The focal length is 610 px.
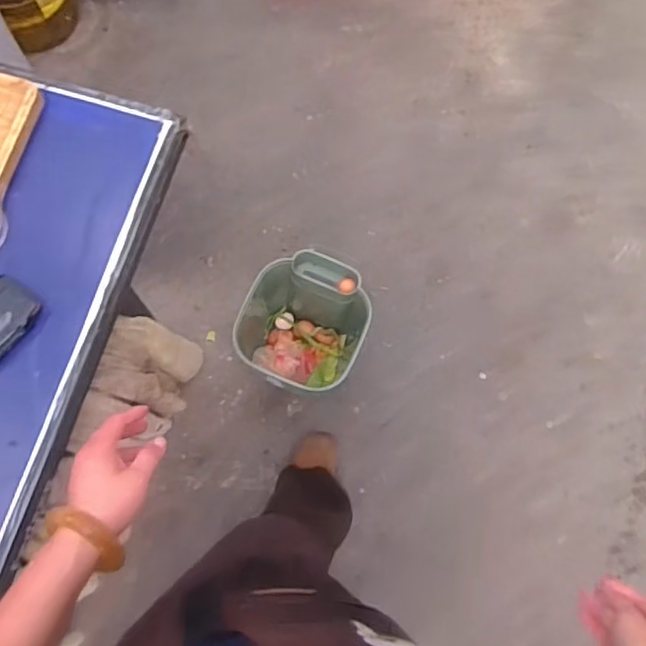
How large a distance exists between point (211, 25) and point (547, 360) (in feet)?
4.438

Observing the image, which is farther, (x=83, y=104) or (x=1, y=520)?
(x=83, y=104)

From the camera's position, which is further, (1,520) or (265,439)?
(265,439)

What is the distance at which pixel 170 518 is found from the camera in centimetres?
140.9

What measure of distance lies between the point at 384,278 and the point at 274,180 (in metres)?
0.413

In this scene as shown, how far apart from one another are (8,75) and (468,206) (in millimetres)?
1182

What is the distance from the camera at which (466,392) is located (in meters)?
1.520

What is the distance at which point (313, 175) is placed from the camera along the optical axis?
166.5 cm

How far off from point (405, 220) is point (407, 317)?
276mm

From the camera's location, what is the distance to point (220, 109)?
177.4 cm

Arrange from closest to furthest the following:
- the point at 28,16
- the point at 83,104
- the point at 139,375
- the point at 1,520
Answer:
the point at 1,520, the point at 83,104, the point at 139,375, the point at 28,16

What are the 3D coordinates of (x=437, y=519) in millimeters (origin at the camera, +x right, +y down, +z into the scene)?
(272, 469, 1459)

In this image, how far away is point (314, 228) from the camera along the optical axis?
160.9 centimetres

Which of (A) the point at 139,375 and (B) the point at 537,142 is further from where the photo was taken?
(B) the point at 537,142

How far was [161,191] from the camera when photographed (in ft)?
2.742

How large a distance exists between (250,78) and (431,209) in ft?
2.194

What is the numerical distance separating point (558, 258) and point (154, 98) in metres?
1.221

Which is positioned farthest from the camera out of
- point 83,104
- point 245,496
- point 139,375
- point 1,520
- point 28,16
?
point 28,16

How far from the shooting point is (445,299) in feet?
5.201

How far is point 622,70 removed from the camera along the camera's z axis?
1.724 metres

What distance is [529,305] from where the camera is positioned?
1.593 meters

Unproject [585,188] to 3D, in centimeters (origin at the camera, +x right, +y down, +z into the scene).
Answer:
(72.3, -37.0, 170.0)

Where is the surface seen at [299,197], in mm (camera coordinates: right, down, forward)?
(-63, -339, 1639)
